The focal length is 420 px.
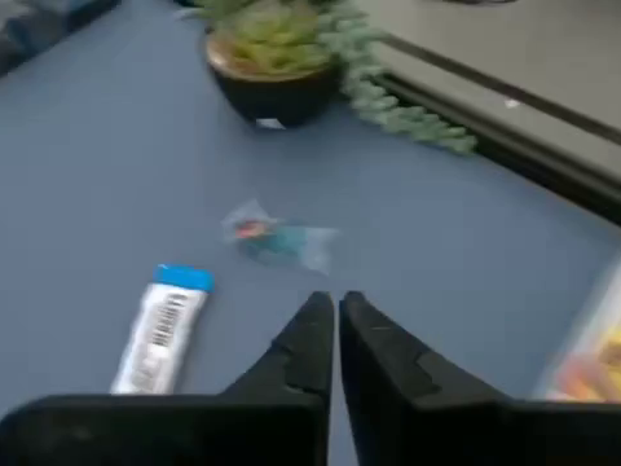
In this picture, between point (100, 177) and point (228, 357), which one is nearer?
point (228, 357)

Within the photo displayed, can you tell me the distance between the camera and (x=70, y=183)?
0.30 meters

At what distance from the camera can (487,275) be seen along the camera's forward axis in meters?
0.24

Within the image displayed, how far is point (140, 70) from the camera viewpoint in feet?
1.19

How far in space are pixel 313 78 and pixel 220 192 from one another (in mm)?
98

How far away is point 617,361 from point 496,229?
11.2cm

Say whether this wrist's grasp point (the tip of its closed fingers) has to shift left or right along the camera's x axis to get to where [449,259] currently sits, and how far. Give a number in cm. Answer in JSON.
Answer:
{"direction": "right", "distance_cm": 7.5}

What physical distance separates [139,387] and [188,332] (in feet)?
0.12

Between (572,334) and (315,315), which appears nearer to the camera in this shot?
(315,315)

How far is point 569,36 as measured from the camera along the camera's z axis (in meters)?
0.36

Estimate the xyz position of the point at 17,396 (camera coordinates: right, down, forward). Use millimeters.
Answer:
(-160, 89, 221)

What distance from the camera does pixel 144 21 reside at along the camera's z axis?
403 mm

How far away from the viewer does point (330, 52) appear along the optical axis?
26.4 cm

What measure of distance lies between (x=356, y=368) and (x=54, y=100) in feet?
1.23

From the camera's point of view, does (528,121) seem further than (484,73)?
No

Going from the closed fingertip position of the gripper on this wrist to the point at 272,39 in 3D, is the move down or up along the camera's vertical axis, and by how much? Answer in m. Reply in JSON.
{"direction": "up", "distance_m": 0.135}

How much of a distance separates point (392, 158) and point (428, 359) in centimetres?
24.0

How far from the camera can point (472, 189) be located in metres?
0.28

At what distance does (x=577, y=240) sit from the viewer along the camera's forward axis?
0.25 meters

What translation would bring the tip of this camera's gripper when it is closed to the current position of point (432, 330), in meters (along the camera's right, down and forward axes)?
(0.059, 0.034, 0.119)

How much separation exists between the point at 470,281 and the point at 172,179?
0.684 feet

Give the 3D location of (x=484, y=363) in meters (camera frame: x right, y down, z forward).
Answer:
(0.090, 0.068, 0.218)

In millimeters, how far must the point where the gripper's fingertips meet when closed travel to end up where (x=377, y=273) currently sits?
143

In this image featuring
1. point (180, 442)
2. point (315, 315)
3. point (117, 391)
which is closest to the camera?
point (180, 442)

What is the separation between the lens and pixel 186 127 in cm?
32.3

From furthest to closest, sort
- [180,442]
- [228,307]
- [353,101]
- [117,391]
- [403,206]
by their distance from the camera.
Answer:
[353,101] > [403,206] > [228,307] > [117,391] > [180,442]

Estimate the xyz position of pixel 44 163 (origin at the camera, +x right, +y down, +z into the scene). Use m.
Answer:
(-0.202, -0.053, 0.310)
